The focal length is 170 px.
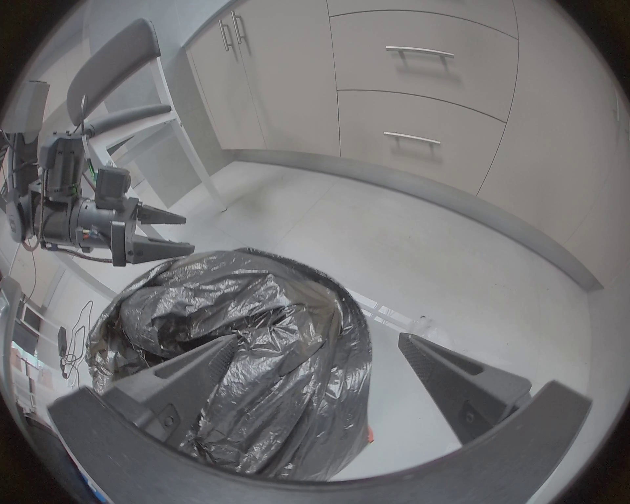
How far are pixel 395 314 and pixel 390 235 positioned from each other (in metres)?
0.23

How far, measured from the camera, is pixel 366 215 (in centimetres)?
51.8

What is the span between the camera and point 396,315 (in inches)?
12.94

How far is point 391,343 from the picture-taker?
29.7cm

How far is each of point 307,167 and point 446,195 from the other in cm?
58.5

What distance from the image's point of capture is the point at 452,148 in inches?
12.72

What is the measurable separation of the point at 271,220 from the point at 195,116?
80.3 centimetres

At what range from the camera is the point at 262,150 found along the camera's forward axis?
0.81 m

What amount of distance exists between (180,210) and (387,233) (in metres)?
0.95

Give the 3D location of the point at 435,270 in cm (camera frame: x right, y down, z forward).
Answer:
(30.5, 4.5, 37.4)

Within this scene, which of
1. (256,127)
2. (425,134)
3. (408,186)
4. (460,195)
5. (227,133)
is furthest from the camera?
(227,133)

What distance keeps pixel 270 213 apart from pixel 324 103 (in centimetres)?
40.6

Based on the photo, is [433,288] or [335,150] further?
[335,150]

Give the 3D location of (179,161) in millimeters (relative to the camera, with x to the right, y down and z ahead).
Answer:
(-734, -494, 706)

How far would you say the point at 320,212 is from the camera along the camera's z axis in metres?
0.55

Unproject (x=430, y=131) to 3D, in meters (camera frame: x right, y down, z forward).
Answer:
(0.300, -0.314, 0.329)

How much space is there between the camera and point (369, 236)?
0.47 meters

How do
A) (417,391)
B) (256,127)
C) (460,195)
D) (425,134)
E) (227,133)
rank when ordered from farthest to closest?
(227,133) > (256,127) > (460,195) > (425,134) > (417,391)

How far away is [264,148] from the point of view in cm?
71.0

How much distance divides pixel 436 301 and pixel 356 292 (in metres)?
0.19

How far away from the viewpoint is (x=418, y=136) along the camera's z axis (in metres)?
0.36

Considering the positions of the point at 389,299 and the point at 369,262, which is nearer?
the point at 389,299

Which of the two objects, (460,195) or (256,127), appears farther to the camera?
(256,127)
